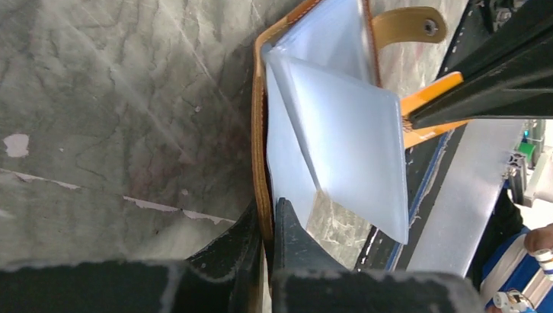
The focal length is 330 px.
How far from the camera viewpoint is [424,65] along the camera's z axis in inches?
10.64

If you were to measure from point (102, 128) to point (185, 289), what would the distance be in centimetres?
9.2

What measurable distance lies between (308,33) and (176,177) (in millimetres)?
89

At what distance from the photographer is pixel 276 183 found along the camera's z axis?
14.4 centimetres

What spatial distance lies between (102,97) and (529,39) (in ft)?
0.49

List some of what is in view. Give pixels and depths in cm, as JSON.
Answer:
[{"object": "orange-tan credit card", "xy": [430, 94], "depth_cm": 13.7}]

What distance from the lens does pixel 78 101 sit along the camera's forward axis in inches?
4.22

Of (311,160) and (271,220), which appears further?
(311,160)

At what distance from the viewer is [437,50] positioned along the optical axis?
0.922 feet

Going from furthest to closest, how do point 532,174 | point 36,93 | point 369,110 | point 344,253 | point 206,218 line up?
point 532,174, point 344,253, point 206,218, point 369,110, point 36,93

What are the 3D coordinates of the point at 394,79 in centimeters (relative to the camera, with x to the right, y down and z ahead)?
(8.7, -5.7, 24.2)

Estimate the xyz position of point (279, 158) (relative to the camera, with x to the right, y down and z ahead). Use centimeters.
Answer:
(0.1, 0.1, 14.8)

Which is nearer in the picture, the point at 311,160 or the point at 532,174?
the point at 311,160

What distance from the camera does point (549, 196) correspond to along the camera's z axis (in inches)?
33.64

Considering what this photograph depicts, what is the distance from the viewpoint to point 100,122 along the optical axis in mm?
113

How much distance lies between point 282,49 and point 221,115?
3.9 cm

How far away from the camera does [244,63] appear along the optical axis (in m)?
0.15

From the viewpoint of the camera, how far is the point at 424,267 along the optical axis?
1.420ft
